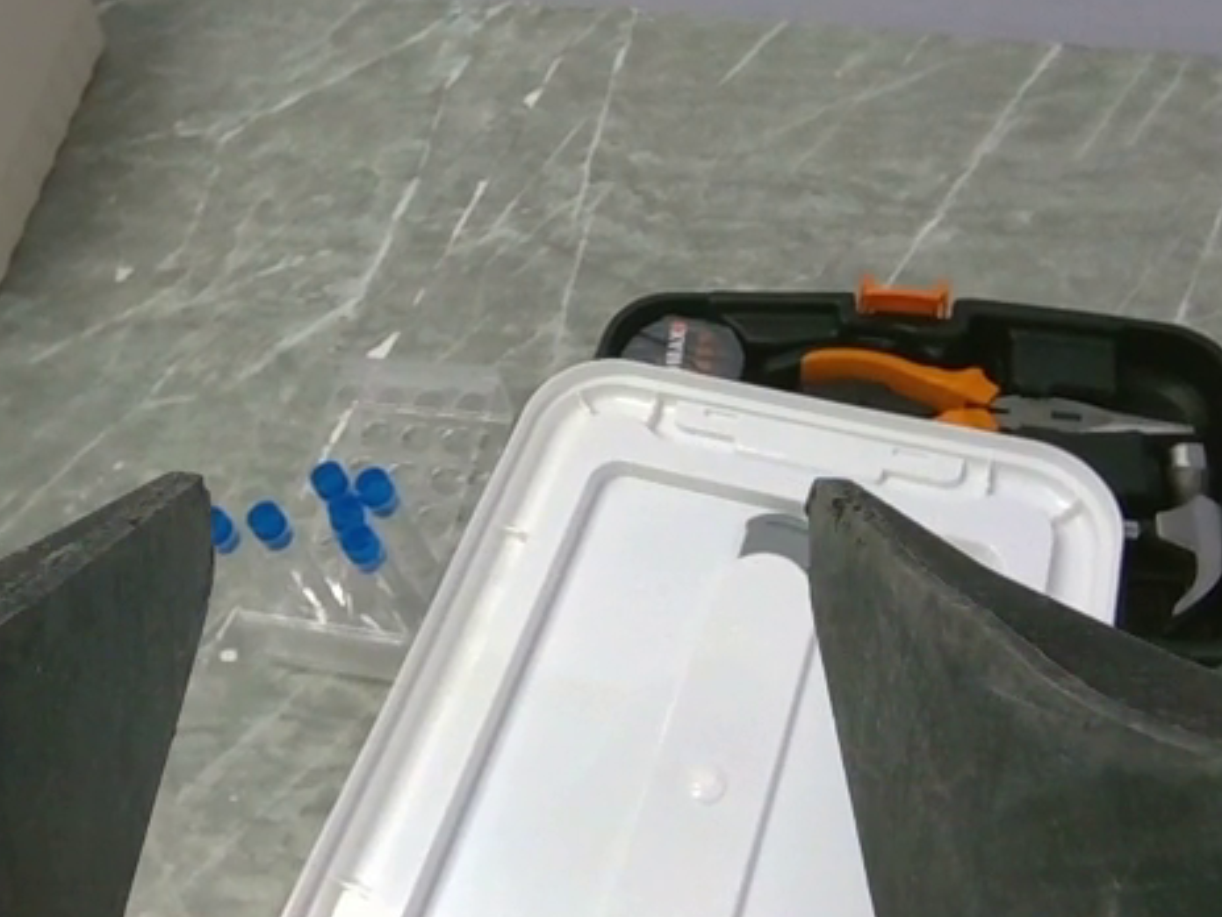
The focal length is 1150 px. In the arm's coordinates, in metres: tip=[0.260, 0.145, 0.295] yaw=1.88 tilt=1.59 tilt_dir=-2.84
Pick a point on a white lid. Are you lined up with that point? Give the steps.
White lid: at (593, 839)
Going straight down, the gripper lands: below the picture
Offset right in the picture ≈ -0.031 m
Offset up in the picture ≈ 0.039 m
Picture right, in the arm's axes = (cos(yaw), sin(yaw)) = (cos(1.88), sin(1.88)) = (-0.304, 0.953)
Picture up, in the arm's axes = (-sin(yaw), cos(yaw)) = (-0.953, -0.304)
Move = offset right * picture right + offset up * picture up = -0.031 * (-0.304, 0.953) + 0.039 * (-0.953, -0.304) = (-0.028, -0.041) m
Goal = tip + move = (0.260, 0.145) + (-0.028, -0.041) = (0.232, 0.104) m
Length of the move = sqrt((-0.028)^2 + (-0.041)^2) = 0.050 m
Lined up (within 0.02 m)? 0.050 >= 0.02, so no
